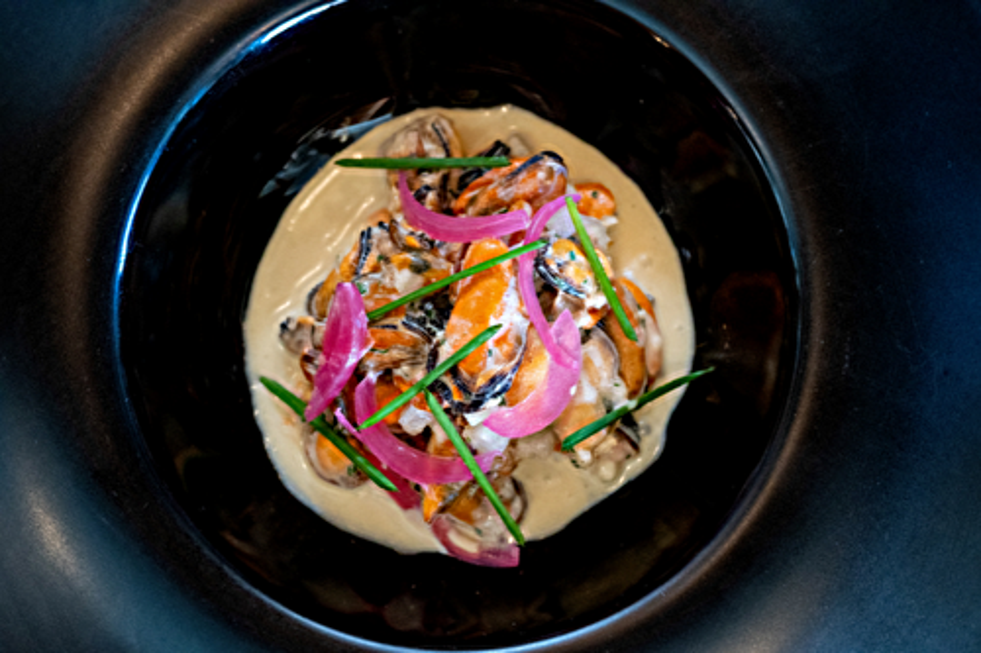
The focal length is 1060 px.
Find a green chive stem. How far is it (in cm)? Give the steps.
Position in the image: (456, 279)
Edge pixels: (369, 314), (544, 242)
Size in pixels = sqrt((544 - 369)^2 + (314 - 242)^2) = 189 px
Real size: about 4.0 cm
Distance from the camera = focal length * real size / size in pixels = 1060 * 4.0 / 189 = 22.4 cm
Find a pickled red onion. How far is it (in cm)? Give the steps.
Position in the image: (530, 285)
Edge pixels: (503, 434), (538, 210)
Size in pixels = sqrt((538 - 503)^2 + (434 - 210)^2) = 227 px
Real size: about 4.9 cm
Distance from the camera = focal length * real size / size in pixels = 1060 * 4.9 / 227 = 22.9 cm
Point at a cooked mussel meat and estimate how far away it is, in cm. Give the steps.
Position in the image: (515, 185)
Edge pixels: (454, 206), (566, 169)
Size in pixels = sqrt((566 - 454)^2 + (206 - 169)^2) = 118 px
Real size: about 2.7 cm
Distance from the camera = focal length * real size / size in pixels = 1060 * 2.7 / 118 = 24.3 cm
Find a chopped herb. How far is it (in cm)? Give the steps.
Position in the image: (430, 377)
Edge pixels: (358, 428), (499, 324)
Size in pixels = sqrt((499 - 358)^2 + (428 - 324)^2) = 175 px
Real size: about 3.6 cm
Distance from the camera = focal length * real size / size in pixels = 1060 * 3.6 / 175 = 21.8 cm
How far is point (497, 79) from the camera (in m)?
0.26
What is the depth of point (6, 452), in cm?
24.4
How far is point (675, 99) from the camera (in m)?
0.25
